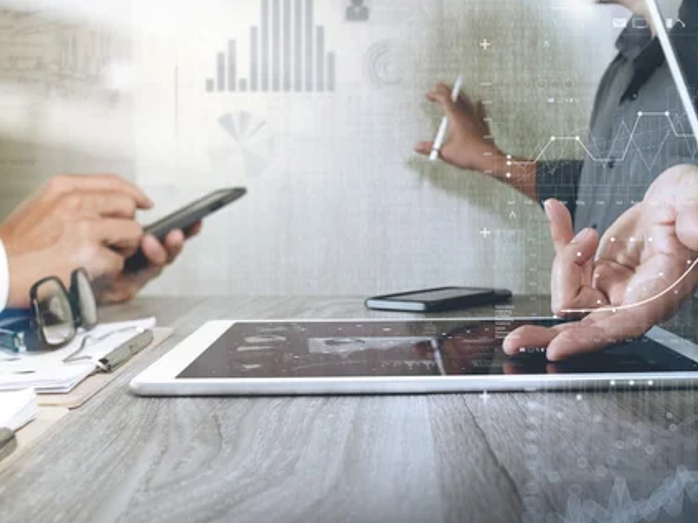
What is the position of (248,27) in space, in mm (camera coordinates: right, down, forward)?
(-196, -460, 1702)

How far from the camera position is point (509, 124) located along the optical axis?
1.46 metres

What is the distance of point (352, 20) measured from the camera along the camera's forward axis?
5.59 ft

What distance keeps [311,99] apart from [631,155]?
943 millimetres

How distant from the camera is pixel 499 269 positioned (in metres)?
1.72

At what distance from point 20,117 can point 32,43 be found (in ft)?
0.48

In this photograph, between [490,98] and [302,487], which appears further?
[490,98]

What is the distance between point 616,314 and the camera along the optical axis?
71 centimetres

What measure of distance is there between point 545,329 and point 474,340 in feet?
0.26

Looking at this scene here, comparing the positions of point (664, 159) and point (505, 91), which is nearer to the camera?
point (664, 159)

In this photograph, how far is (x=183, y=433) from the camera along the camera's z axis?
0.50 metres

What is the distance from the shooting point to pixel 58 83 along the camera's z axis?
1738mm

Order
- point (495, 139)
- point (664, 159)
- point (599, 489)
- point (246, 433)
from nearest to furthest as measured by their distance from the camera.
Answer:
point (599, 489) < point (246, 433) < point (664, 159) < point (495, 139)

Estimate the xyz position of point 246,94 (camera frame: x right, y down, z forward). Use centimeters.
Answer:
(-20, -33, 173)

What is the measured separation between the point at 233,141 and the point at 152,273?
0.43 m

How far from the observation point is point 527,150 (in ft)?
4.41

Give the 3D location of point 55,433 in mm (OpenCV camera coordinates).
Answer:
(-168, 98, 501)

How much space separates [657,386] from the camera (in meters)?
0.58

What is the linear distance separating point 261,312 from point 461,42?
2.71ft

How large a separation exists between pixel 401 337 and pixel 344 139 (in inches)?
37.9

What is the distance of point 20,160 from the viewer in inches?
68.5

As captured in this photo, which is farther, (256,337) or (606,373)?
(256,337)

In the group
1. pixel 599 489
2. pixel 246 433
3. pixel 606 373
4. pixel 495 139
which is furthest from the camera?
pixel 495 139
